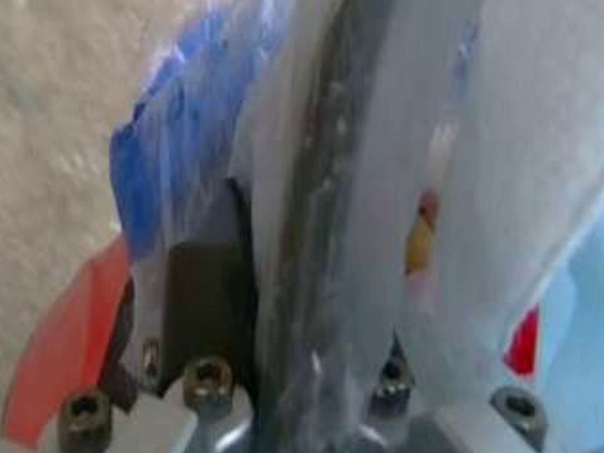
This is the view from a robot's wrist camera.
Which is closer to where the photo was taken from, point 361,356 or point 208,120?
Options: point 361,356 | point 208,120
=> point 361,356
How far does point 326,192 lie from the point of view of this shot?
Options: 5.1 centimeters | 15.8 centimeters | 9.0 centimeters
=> 9.0 centimeters
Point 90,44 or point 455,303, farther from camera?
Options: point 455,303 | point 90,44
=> point 90,44
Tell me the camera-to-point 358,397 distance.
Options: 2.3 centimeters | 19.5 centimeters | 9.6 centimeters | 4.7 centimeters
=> 9.6 centimeters
